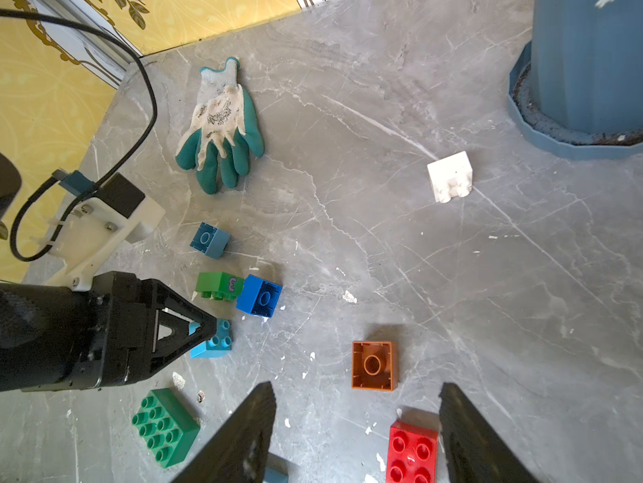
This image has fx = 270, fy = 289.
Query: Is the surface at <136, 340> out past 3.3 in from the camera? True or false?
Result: True
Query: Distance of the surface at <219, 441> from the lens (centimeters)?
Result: Roughly 7.1 cm.
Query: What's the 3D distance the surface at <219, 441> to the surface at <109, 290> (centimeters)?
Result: Straight line: 18.0 cm.
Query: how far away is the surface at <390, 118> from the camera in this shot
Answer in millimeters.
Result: Around 300 mm.
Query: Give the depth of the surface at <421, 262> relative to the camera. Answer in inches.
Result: Roughly 9.2 in from the viewpoint.
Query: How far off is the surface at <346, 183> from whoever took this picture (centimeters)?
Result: Its depth is about 29.6 cm.
